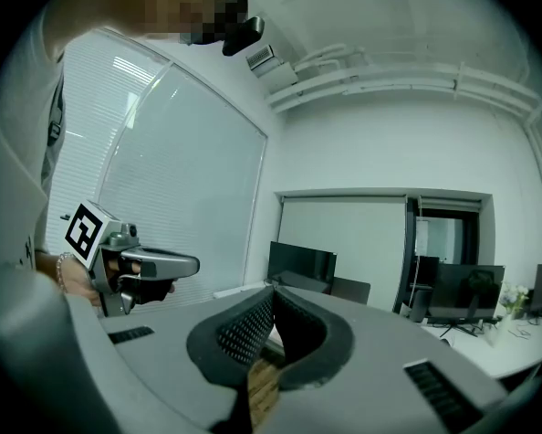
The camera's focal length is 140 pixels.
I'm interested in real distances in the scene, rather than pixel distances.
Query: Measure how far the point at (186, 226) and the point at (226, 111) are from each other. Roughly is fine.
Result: 106 centimeters
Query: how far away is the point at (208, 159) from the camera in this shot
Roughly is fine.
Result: 99 centimeters
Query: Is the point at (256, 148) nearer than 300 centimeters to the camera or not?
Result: Yes
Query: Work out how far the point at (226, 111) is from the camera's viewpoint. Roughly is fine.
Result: 104 centimeters
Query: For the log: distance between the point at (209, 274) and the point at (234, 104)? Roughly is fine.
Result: 155 centimeters
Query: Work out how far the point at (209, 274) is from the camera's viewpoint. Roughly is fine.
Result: 107 centimeters
